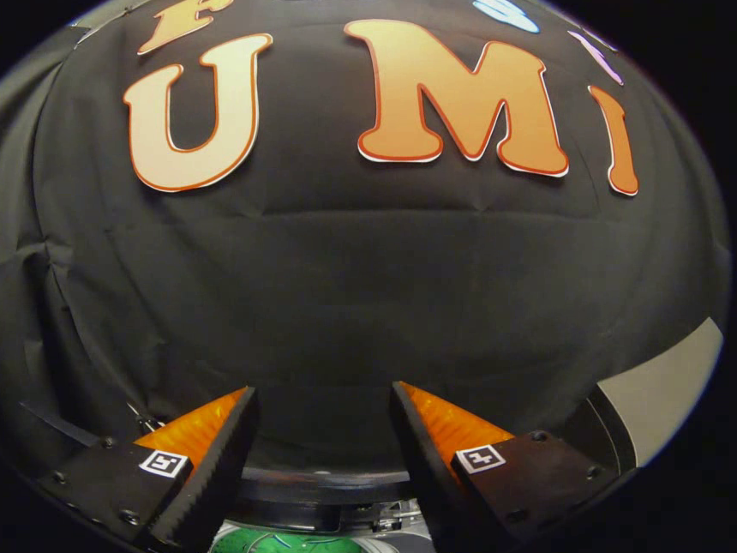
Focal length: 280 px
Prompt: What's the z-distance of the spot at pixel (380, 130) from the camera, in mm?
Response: 366

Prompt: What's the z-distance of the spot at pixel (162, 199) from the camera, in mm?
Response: 386

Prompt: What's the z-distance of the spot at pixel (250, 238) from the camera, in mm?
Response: 417

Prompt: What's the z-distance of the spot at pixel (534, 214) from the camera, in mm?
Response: 418

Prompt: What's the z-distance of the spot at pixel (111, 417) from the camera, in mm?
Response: 403

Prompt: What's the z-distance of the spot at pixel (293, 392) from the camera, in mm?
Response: 517

